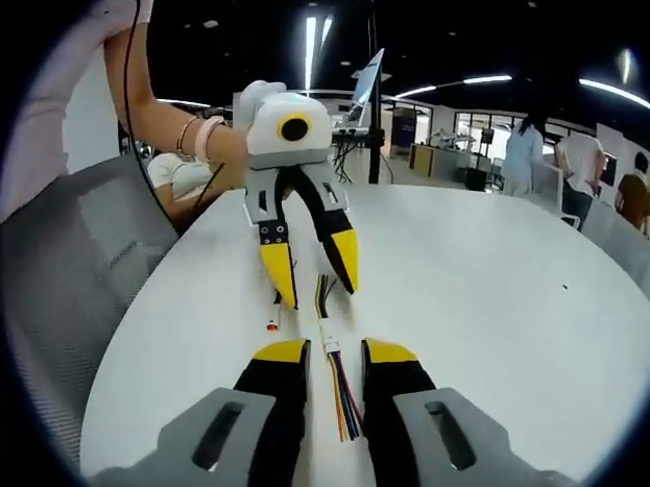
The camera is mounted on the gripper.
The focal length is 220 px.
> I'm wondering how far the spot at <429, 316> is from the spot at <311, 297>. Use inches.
4.5 inches
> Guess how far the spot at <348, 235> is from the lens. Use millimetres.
175 millimetres
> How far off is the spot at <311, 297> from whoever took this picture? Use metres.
0.207 metres
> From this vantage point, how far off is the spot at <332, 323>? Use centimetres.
17.9 centimetres
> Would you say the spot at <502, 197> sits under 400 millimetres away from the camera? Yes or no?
no
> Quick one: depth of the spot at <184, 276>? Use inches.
8.8 inches
